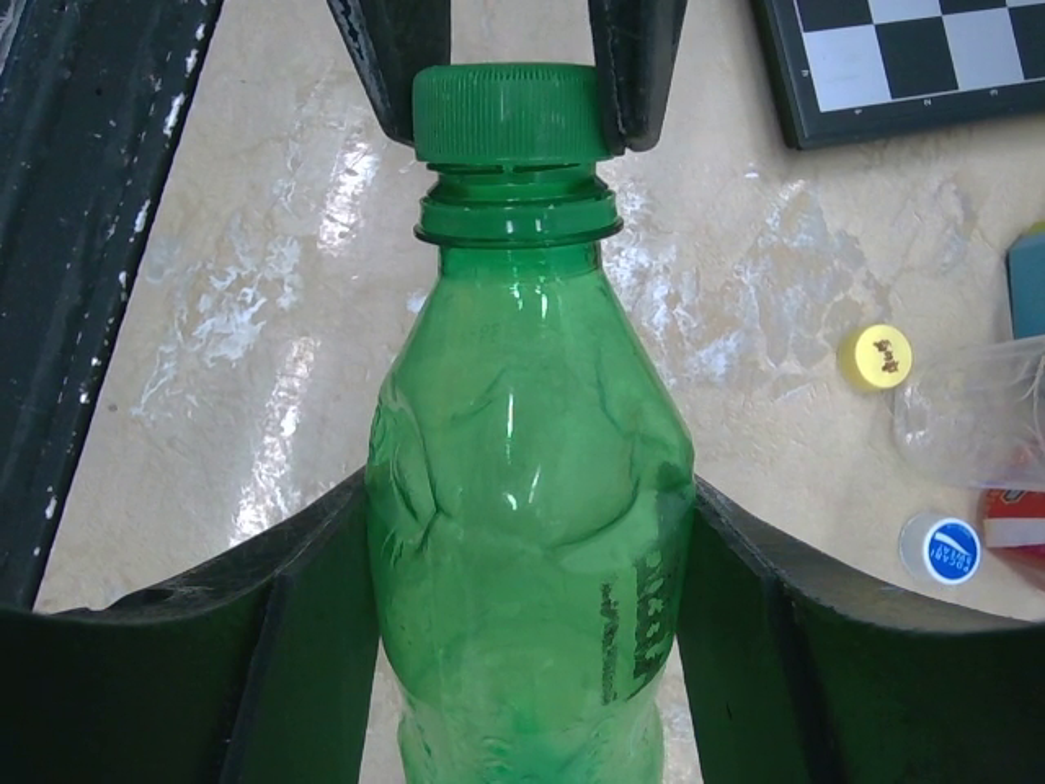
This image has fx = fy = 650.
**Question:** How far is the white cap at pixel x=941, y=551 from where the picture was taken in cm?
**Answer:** Around 27.9 cm

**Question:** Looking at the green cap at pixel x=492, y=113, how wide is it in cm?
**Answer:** Around 1.2 cm

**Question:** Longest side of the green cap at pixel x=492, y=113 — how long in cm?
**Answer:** Around 2.5 cm

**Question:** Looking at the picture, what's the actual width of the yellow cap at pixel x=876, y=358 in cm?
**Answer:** Around 3.2 cm

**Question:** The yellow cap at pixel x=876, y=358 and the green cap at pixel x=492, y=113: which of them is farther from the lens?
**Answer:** The yellow cap

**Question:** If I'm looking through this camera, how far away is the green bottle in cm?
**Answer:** Around 9.4 cm

